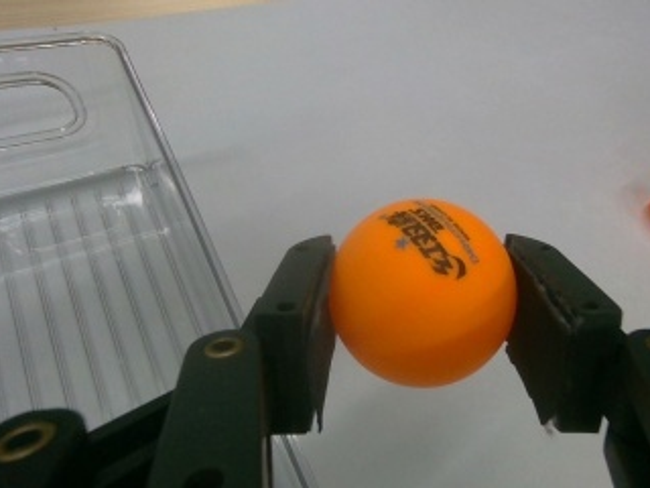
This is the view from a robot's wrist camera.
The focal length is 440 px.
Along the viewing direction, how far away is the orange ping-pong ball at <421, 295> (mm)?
69 millimeters.
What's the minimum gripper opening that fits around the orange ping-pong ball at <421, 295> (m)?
0.033 meters.
